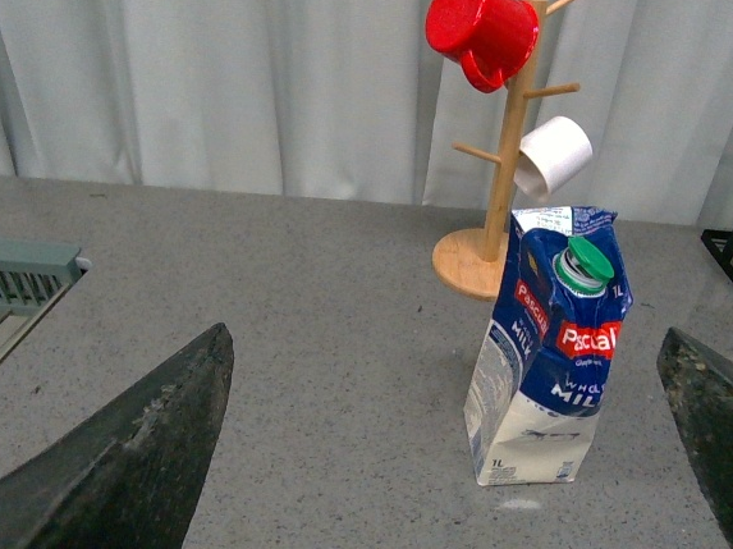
- If the image were mistakenly rotated 180 degrees, which side of centre would the red mug at (481, 27) land on, left or right?
- left
- Dragging the red mug at (481, 27) to the right in the image: toward the centre or away from the centre?
- away from the centre
